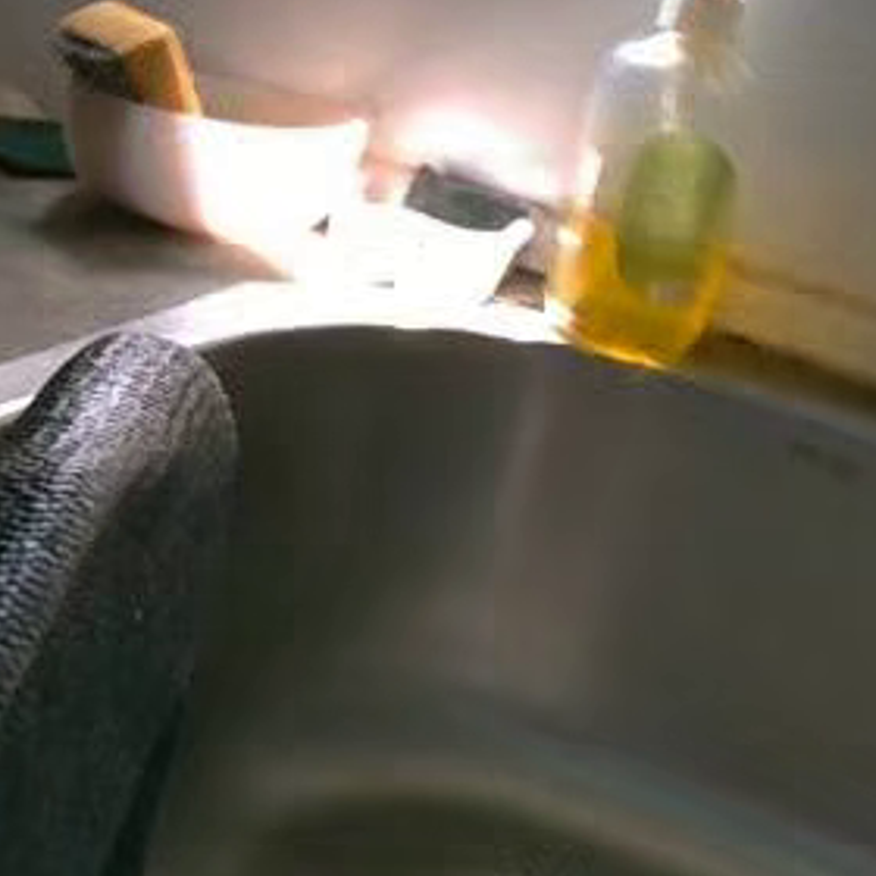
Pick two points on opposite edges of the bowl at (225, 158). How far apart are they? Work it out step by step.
Physical span ≈ 12.4 cm
Edges: (67, 123), (357, 188)
Apparent span = sqrt((357 - 67)^2 + (188 - 123)^2) = 297 px
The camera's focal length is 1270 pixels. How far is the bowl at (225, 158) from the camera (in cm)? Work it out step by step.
Depth = focal length * physical span / apparent span = 1270 * 12.4 / 297 = 53.0 cm
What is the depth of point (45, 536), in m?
0.068
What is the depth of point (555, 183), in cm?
57.7
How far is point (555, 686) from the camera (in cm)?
52.6
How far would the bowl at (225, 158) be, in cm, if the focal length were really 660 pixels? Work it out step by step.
Depth = focal length * physical span / apparent span = 660 * 12.4 / 297 = 27.6 cm
